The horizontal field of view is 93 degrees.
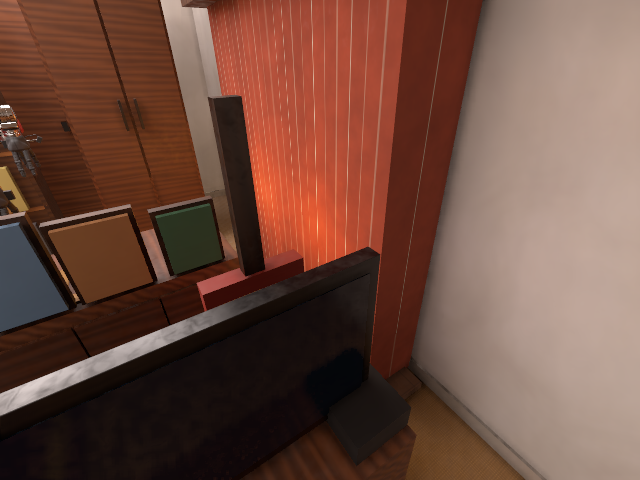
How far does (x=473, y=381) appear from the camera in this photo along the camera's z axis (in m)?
1.361

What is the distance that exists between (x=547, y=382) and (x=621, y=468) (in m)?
0.282

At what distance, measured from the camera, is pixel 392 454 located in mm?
948

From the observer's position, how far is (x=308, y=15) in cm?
107.4

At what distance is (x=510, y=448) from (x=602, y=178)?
45.70 inches

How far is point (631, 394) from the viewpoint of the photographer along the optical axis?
0.870m

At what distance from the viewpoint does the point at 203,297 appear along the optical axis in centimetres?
78.3

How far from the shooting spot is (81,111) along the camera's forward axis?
2.017m

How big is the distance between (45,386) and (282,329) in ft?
1.357

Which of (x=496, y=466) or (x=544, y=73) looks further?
(x=496, y=466)

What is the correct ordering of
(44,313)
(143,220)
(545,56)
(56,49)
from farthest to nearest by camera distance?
(143,220) → (56,49) → (44,313) → (545,56)

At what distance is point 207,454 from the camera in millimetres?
739

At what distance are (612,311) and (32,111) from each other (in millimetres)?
3924

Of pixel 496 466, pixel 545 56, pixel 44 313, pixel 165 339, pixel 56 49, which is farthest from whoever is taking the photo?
pixel 56 49

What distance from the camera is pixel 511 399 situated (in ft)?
3.999

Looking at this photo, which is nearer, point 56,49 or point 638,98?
point 638,98

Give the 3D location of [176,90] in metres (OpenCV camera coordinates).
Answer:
(-1.066, -1.111, 2.259)

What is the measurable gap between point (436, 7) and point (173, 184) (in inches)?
90.60

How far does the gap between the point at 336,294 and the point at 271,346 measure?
0.642ft

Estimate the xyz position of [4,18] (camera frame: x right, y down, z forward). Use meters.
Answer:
(-2.389, -1.678, 2.303)

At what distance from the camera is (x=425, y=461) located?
52.09 inches

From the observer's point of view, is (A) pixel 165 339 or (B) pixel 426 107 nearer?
(A) pixel 165 339

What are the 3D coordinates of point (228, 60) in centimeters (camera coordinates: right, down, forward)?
(-54.4, -106.7, 180.7)
